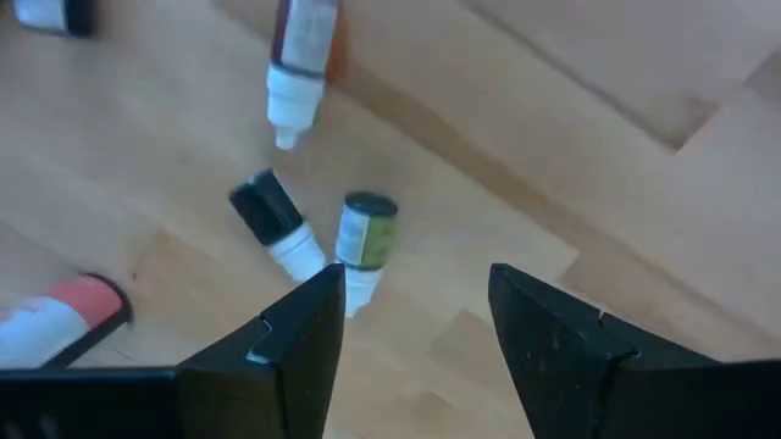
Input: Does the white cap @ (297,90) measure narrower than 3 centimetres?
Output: Yes
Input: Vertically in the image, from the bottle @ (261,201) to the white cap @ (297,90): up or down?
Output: up
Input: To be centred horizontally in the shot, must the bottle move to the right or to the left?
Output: right
